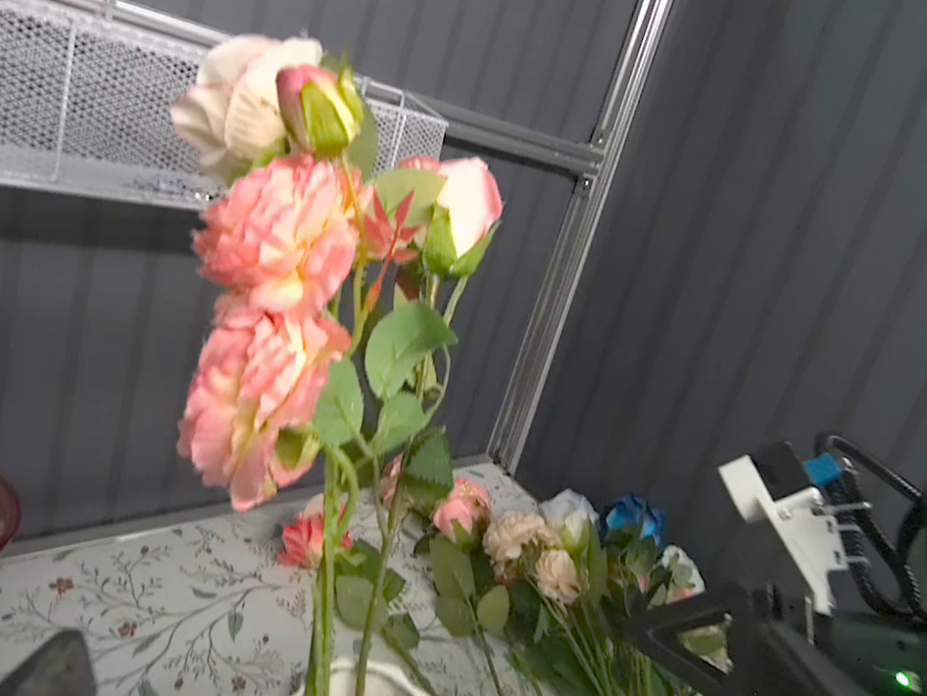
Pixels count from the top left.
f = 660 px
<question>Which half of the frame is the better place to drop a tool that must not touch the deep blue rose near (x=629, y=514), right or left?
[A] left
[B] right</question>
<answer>[A] left</answer>
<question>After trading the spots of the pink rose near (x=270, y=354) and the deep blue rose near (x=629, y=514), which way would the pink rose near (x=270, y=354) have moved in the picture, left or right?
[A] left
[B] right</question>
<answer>[B] right</answer>
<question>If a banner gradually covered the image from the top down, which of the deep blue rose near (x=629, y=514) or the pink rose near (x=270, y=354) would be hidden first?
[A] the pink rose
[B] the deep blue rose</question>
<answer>[A] the pink rose</answer>
